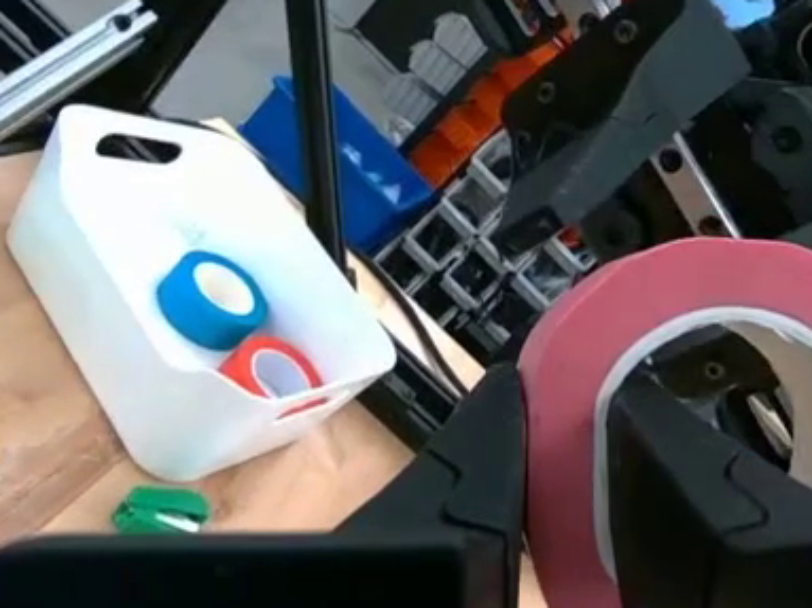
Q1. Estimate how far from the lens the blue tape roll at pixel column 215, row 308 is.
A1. 37.8 cm.

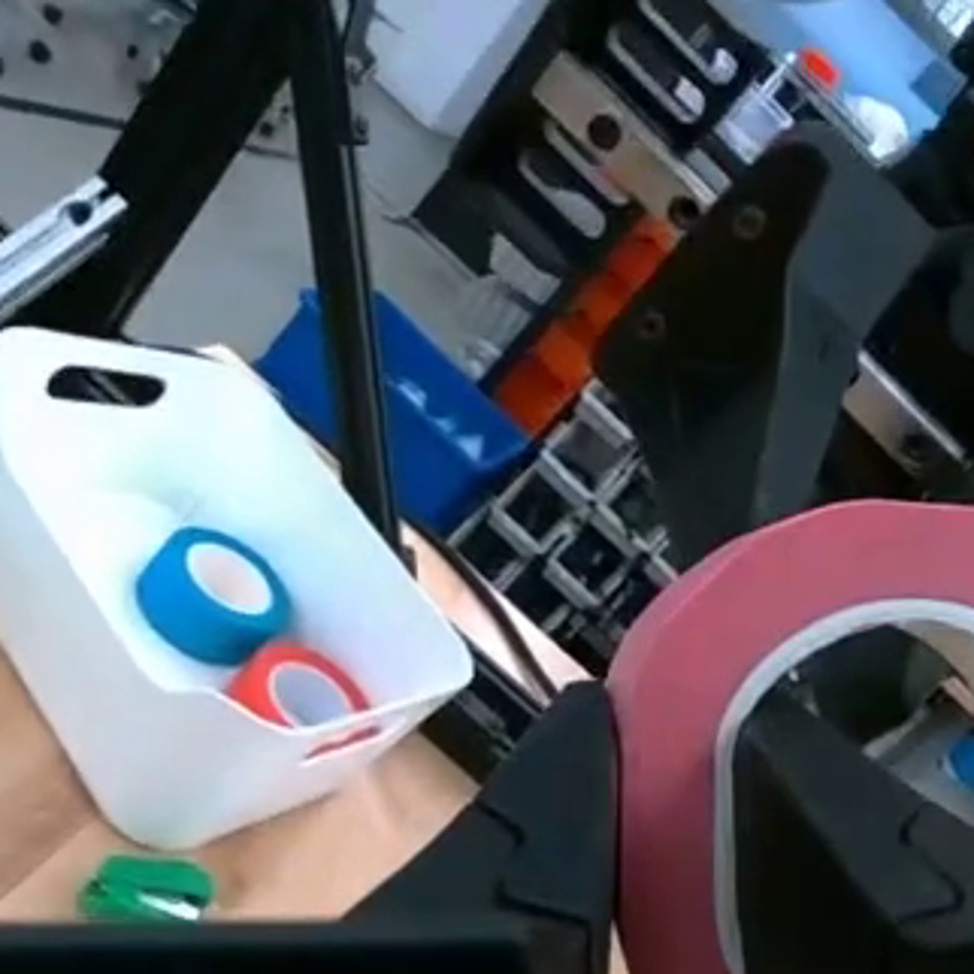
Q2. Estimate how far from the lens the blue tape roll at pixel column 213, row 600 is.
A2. 41.4 cm.

